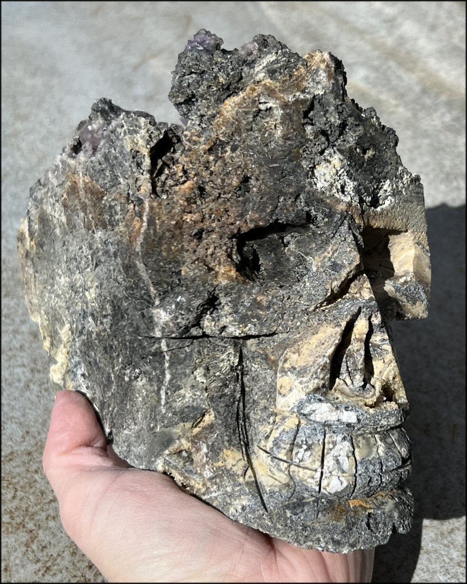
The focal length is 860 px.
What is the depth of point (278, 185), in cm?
30.7
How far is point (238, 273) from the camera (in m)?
0.306
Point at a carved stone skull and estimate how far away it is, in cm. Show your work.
Position in the image: (239, 289)
Edges: (180, 55), (320, 549)
Size in the image = sqrt((320 - 180)**2 + (549 - 55)**2) = 513 px
Real size ~ 18.3 cm
Distance from the camera = focal length * real size / size in the image = 860 * 18.3 / 513 = 30.7 cm
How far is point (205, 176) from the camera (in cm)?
30.3
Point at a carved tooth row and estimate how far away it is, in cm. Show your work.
Position in the image: (333, 461)
Edges: (256, 457), (409, 465)
Size in the image = sqrt((409 - 256)**2 + (465 - 457)**2) = 153 px
Real size ~ 5.2 cm
Distance from the camera = focal length * real size / size in the image = 860 * 5.2 / 153 = 29.2 cm
